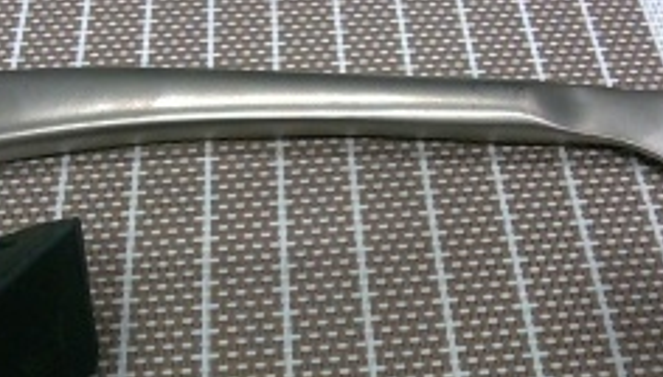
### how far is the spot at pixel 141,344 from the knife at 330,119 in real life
around 1.9 inches

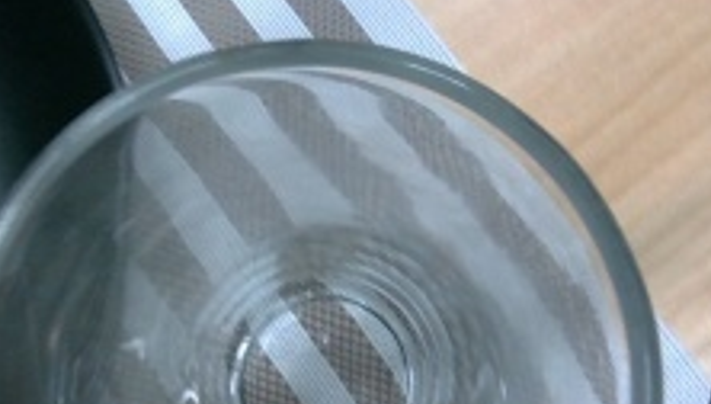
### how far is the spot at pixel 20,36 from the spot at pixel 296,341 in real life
around 4.0 inches

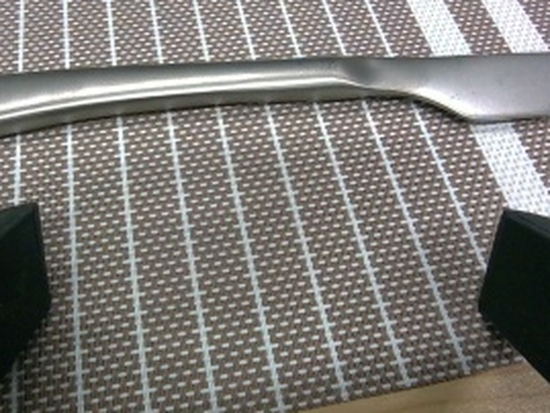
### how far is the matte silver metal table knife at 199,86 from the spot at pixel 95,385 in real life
around 2.9 inches

